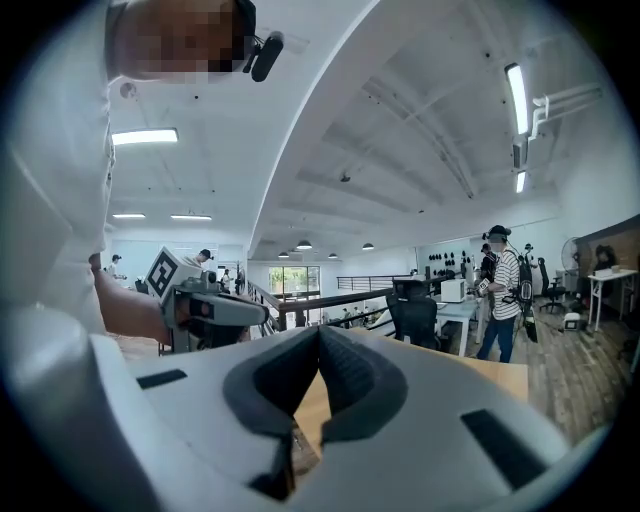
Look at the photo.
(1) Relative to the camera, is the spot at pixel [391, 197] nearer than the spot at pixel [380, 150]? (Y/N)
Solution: N
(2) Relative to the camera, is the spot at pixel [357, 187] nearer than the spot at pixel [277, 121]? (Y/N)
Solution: N
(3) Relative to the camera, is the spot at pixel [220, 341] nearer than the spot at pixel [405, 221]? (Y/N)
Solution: Y
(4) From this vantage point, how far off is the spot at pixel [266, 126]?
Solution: 1.95 m
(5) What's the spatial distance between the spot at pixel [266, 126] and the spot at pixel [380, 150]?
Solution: 2.17 m
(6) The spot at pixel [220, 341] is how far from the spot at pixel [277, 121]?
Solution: 2.84 m
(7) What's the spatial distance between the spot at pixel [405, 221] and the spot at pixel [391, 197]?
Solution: 2.07 m
